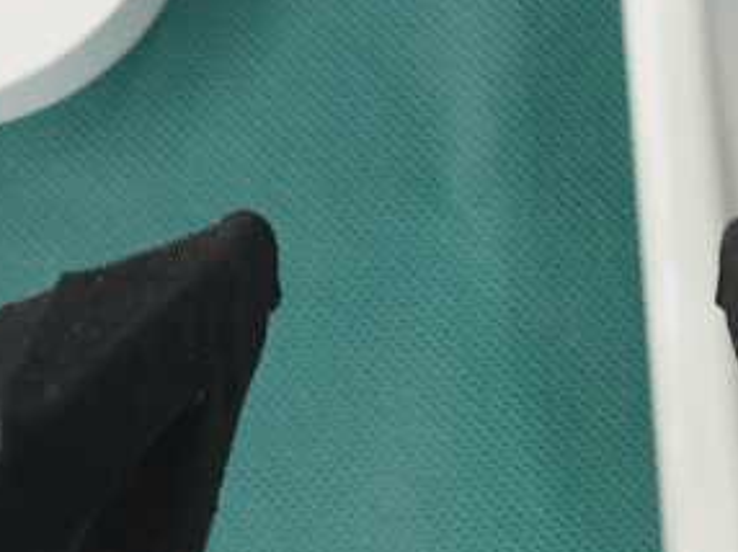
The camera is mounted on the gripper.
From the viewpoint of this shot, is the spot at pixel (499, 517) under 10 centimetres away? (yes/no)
no

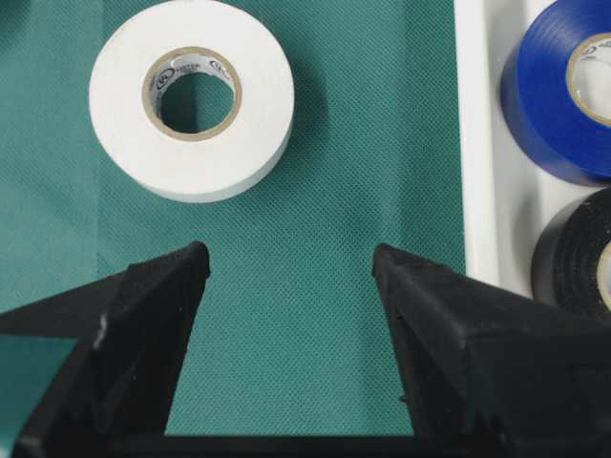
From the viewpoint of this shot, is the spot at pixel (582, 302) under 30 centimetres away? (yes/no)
yes

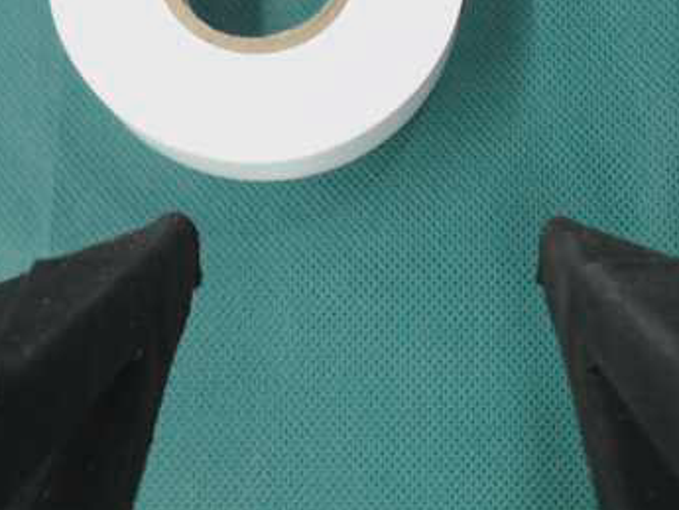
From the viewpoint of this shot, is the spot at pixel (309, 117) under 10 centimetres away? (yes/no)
no

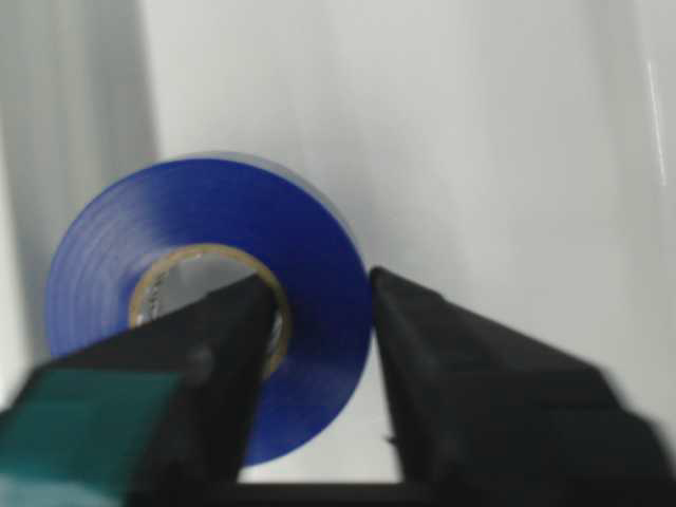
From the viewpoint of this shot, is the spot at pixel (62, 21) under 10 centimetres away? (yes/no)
no

